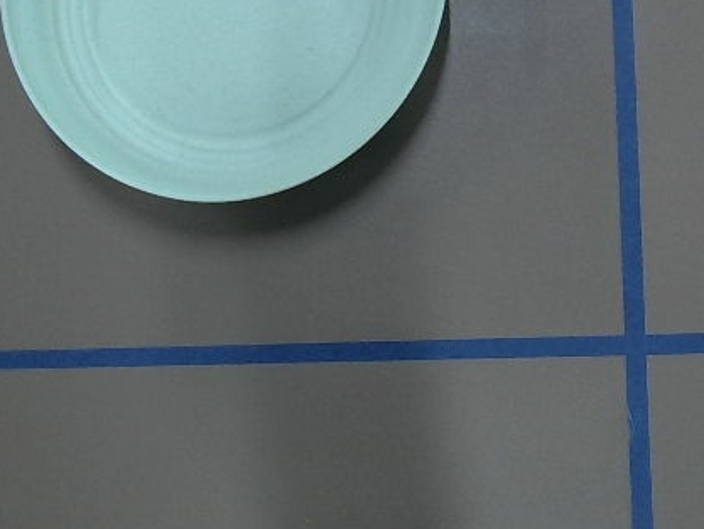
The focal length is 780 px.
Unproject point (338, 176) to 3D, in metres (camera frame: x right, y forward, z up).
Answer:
(-0.007, 0.412, 0.046)

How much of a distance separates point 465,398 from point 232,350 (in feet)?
0.411

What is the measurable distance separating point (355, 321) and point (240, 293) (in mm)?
63

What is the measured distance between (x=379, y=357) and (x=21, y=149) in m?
0.229

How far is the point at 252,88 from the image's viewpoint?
0.416 m

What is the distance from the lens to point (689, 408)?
0.381m

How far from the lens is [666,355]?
1.258 feet

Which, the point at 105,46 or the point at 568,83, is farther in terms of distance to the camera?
the point at 105,46

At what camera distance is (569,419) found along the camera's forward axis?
0.389 meters

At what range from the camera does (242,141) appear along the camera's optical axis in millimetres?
413

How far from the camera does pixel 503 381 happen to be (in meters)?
0.395

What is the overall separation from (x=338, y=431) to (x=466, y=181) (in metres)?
0.146

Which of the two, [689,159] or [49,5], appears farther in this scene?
[49,5]

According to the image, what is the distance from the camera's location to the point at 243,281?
417 millimetres

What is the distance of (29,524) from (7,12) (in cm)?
27.1

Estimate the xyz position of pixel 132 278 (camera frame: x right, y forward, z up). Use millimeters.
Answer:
(-118, 427, -7)

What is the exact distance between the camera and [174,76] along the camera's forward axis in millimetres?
422

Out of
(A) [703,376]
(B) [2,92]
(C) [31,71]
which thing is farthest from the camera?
(B) [2,92]

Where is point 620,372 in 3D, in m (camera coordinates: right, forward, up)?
(0.135, 0.386, -0.054)

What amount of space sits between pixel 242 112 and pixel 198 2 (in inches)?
2.57

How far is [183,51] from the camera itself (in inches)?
16.63

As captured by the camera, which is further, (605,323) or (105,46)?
(105,46)

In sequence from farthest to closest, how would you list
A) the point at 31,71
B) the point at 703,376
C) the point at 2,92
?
1. the point at 2,92
2. the point at 31,71
3. the point at 703,376
